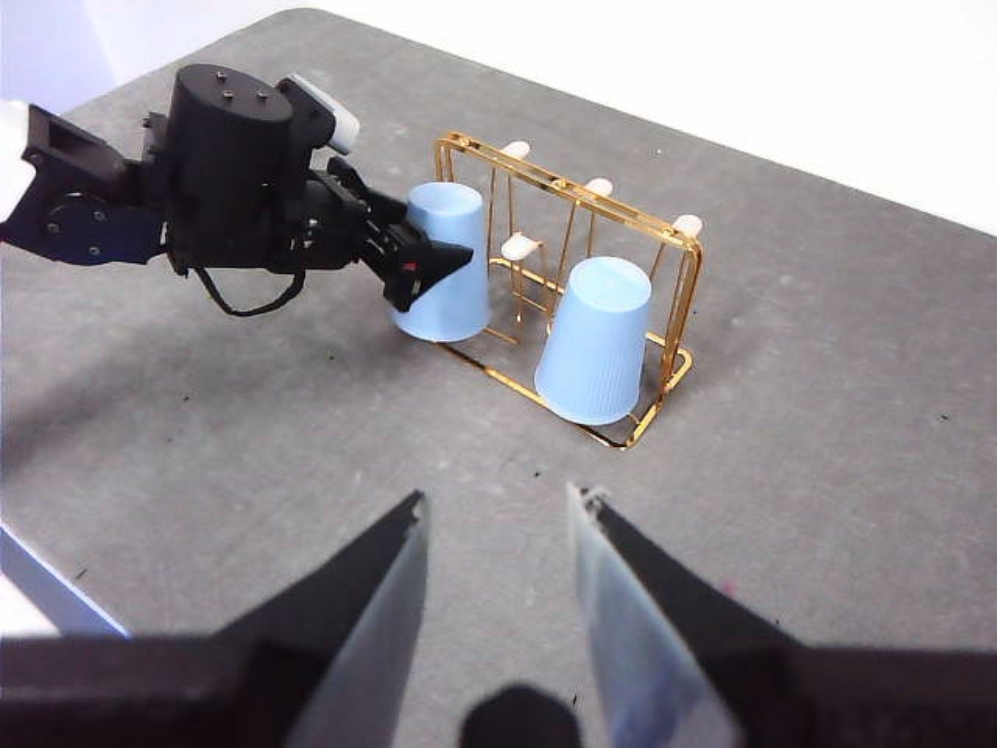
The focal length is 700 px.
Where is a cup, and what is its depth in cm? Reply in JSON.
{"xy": [586, 377], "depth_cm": 49.0}
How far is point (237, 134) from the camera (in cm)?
37.8
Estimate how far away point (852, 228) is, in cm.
73.9
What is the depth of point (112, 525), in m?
0.51
